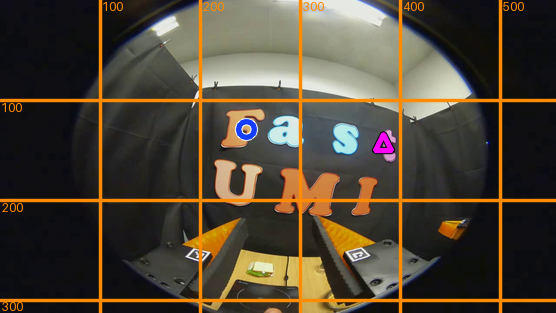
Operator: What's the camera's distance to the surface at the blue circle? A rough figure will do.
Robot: 898 millimeters.
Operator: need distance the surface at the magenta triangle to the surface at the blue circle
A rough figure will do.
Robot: 965 millimeters.
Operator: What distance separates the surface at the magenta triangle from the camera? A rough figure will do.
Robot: 771 millimeters.
